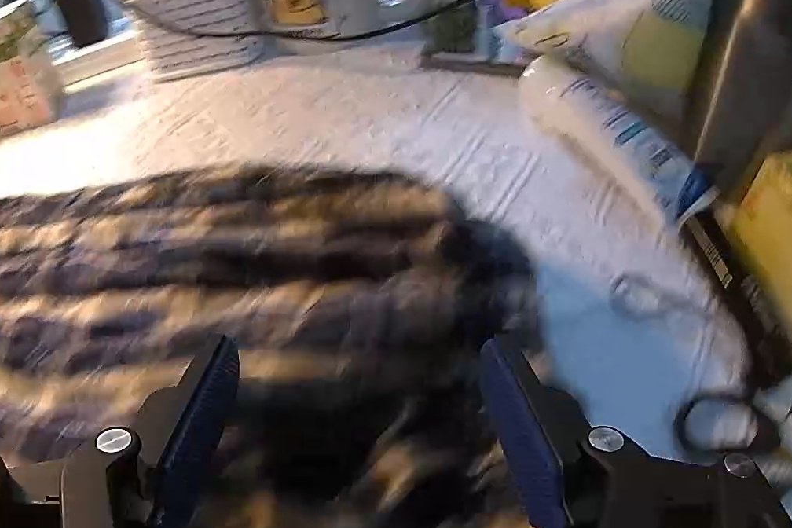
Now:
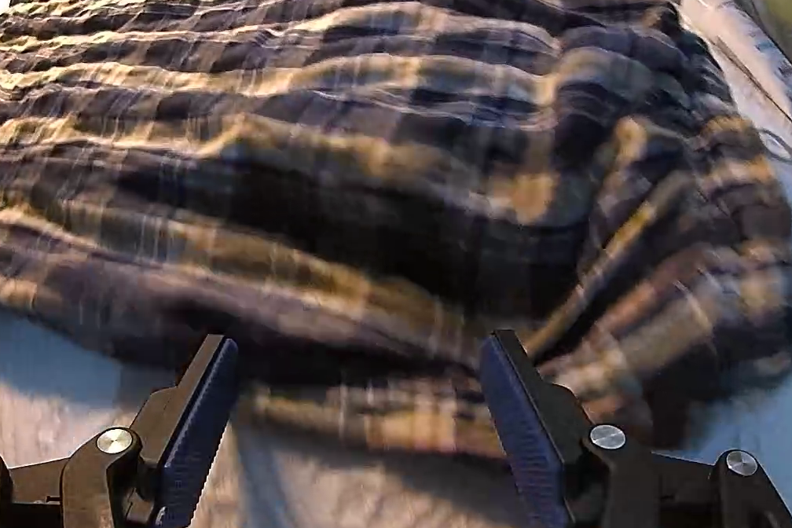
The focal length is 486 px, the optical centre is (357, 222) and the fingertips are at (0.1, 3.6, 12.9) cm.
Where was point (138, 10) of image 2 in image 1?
out of view
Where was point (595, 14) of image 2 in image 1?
[365, 236]
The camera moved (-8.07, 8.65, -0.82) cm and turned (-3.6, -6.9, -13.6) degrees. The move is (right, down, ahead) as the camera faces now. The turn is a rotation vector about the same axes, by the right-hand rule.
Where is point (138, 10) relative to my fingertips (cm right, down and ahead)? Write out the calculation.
Same point in image 1: out of view, so can't triangulate
Estimated depth ≈ 25.2 cm
Right of the camera ≈ -13.3 cm
Down from the camera ≈ -12.8 cm
Offset = (right, down, depth) − fingertips = (-13.3, -12.8, 25.2) − (0.1, 3.6, 12.9) = (-13.4, -16.4, 12.3) cm
If I closed now, would that point be between the fingertips? no
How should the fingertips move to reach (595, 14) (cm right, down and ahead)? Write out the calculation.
Same point in image 1: (365, 236)
Lens distortion: too large to triangulate
Estimated depth ≈ 16.5 cm
Right of the camera ≈ 9.5 cm
Down from the camera ≈ -8.4 cm
Offset = (right, down, depth) − fingertips = (9.5, -8.4, 16.5) − (0.1, 3.6, 12.9) = (9.4, -12.0, 3.6) cm
If I closed now, would that point be between the fingertips? no
